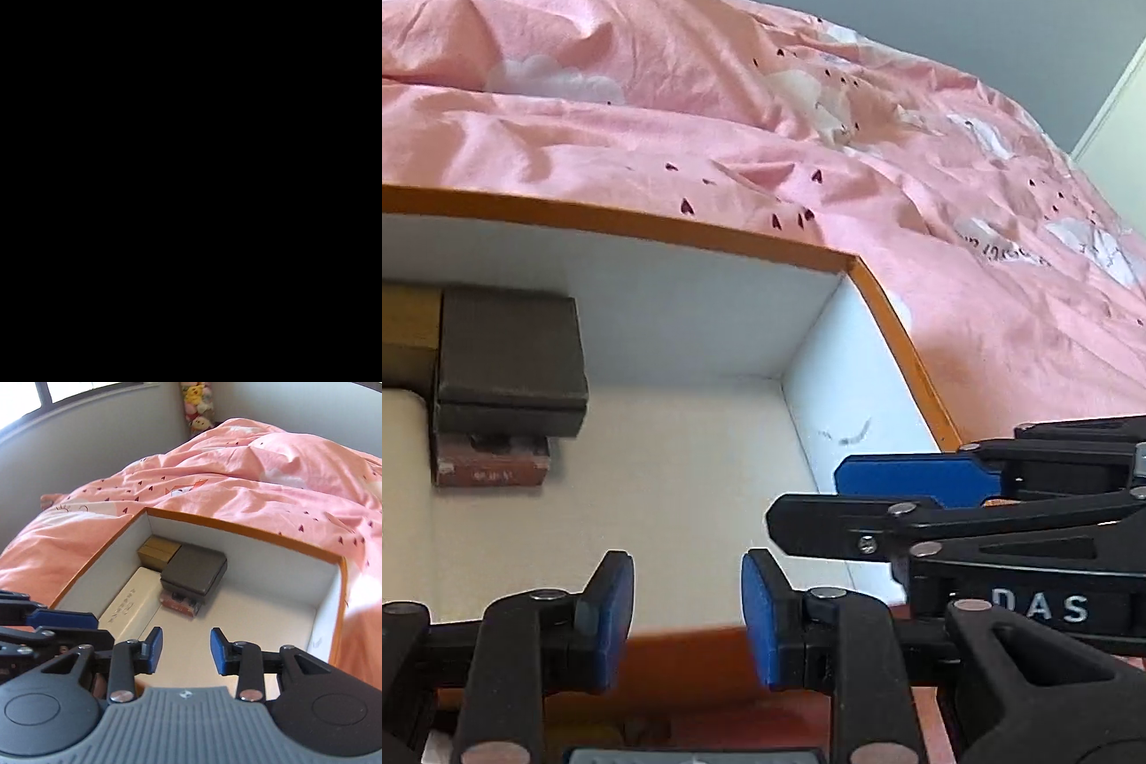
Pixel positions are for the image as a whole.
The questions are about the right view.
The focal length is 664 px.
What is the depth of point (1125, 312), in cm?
67.3
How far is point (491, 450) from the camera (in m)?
0.31
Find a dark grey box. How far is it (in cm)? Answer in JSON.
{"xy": [511, 358], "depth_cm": 31.0}
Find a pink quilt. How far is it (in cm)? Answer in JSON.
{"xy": [601, 81], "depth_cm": 59.9}
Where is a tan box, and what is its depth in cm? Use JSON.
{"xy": [382, 330], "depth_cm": 28.9}
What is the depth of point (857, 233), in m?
0.52
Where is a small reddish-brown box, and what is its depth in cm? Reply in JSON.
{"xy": [490, 471], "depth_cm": 31.6}
